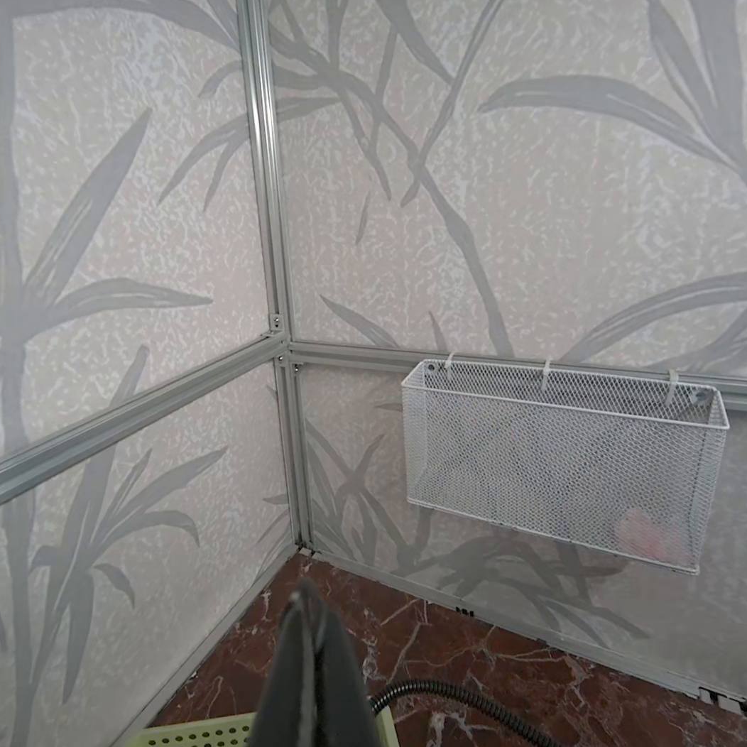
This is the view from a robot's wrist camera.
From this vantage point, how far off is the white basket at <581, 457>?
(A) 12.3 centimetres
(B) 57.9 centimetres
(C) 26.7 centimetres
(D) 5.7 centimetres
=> B
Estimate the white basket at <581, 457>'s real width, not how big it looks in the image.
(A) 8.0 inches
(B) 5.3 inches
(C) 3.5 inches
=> A
